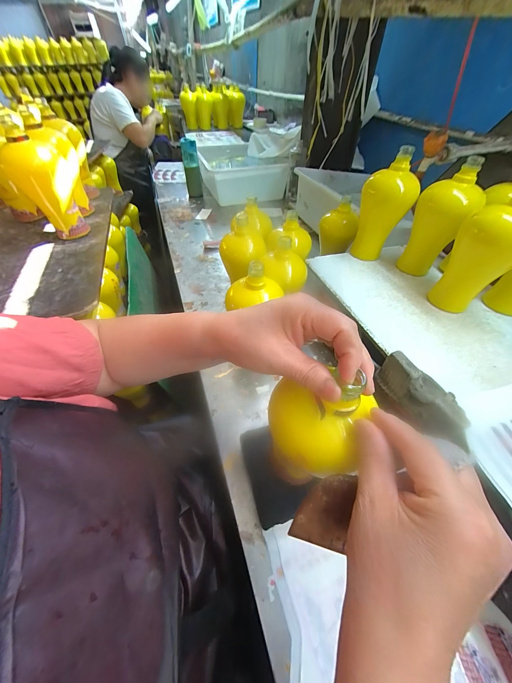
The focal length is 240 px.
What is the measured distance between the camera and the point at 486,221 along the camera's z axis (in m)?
0.37

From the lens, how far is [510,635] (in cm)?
27.0

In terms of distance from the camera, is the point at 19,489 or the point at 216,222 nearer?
the point at 19,489

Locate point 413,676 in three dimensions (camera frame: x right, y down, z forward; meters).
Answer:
(0.071, 0.152, 0.109)

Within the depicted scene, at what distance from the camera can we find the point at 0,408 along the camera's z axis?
0.18 meters

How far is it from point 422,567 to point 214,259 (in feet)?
2.63

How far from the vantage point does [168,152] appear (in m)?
1.39

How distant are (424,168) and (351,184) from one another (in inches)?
16.43

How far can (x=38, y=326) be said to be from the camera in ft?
0.81

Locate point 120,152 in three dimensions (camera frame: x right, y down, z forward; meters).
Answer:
(-0.705, -0.980, 1.248)

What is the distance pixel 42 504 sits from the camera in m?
0.17

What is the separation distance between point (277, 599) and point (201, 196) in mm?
1296

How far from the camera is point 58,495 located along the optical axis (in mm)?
177

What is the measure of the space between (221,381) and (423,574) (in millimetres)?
400

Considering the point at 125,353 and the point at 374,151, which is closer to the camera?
the point at 125,353

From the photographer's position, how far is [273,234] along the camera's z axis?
586 mm

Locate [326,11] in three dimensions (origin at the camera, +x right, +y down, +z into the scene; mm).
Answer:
(195, -915, 669)

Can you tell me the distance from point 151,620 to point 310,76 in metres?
1.35

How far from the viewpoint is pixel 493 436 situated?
29.4cm

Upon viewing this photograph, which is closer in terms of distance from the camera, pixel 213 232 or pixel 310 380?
pixel 310 380

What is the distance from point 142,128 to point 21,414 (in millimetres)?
1549

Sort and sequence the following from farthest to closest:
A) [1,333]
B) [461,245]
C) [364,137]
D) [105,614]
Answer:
[364,137] > [461,245] > [1,333] > [105,614]

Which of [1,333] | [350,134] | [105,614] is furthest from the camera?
[350,134]
